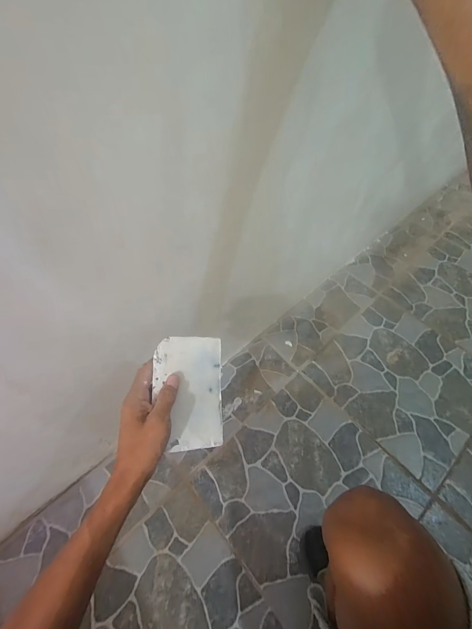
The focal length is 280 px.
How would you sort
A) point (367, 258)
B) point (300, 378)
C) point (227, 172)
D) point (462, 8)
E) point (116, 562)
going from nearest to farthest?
point (462, 8) < point (227, 172) < point (116, 562) < point (300, 378) < point (367, 258)

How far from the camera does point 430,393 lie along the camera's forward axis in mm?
753

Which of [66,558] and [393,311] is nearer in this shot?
[66,558]

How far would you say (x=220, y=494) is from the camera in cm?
64.7

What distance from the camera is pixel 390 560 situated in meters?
0.244

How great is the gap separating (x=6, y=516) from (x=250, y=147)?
82.4 cm

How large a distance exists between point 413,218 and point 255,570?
118.6 centimetres

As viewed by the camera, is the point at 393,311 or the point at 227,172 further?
the point at 393,311

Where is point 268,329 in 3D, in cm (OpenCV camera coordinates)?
(10.0, 4.5, 86.9)

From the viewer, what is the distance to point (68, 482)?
0.641 metres

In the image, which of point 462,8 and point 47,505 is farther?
point 47,505

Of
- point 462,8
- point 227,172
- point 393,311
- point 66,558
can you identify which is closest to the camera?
point 462,8

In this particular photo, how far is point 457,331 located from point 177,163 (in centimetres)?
92.3

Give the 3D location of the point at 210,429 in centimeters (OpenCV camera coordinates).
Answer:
(-3.5, 15.7, 38.1)

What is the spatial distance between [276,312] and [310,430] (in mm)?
340

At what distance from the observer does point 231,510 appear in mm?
630

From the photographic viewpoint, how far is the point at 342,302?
2.983 ft

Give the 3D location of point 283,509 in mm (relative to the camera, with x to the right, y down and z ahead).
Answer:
(106, 437, 625)

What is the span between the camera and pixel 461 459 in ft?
2.178

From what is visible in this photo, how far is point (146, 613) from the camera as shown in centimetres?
54.6

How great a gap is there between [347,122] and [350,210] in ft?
0.896

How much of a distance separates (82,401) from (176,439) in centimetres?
21.8

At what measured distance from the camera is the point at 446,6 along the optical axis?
205mm
